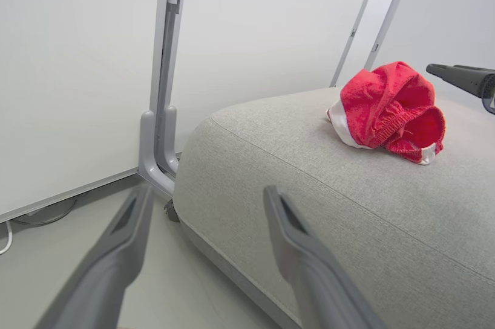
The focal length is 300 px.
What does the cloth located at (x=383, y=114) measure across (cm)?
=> approx. 15.5 centimeters
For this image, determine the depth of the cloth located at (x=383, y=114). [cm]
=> approx. 41.6 centimeters
